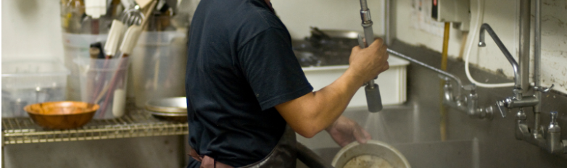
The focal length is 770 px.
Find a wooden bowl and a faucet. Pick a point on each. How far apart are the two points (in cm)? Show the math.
Wooden bowl: pixel (61, 114), depth: about 272.5 cm
Faucet: pixel (448, 92), depth: about 264.4 cm
Difference across the image: about 135.1 cm
Depth difference = 272.5 - 264.4 = 8.1 cm
Total distance = sqrt(difference across the image^2 + depth difference^2) = sqrt(135.1^2 + 8.1^2) = 135.3 cm
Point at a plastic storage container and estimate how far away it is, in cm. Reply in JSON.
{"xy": [383, 81], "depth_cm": 298.5}
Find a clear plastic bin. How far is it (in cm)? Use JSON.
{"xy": [158, 66], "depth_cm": 308.4}
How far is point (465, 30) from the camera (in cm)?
280.3
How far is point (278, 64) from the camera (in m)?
1.973
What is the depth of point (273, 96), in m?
1.990
